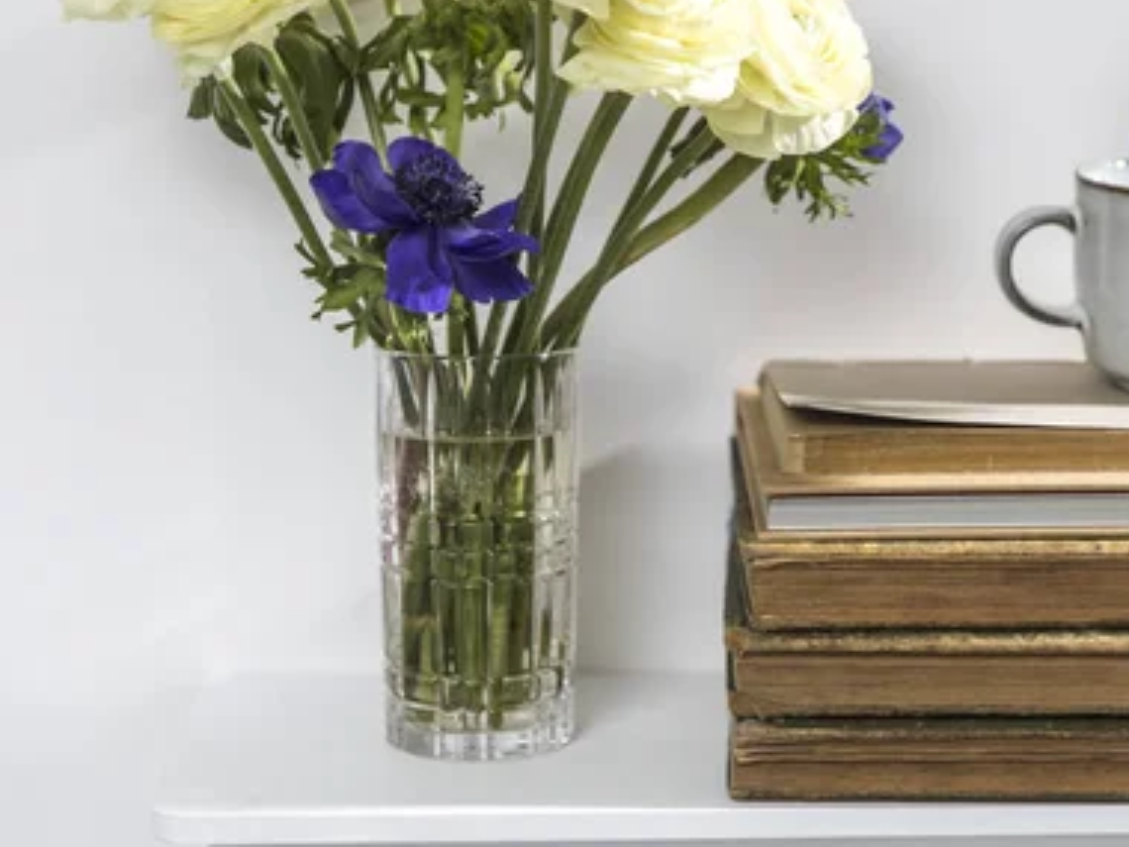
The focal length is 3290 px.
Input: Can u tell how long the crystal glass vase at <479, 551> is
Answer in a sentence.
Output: Lengthwise, the crystal glass vase at <479, 551> comes in at around 14.4 cm.
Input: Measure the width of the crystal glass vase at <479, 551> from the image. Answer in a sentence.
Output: The estimated width of the crystal glass vase at <479, 551> is 6.8 cm.
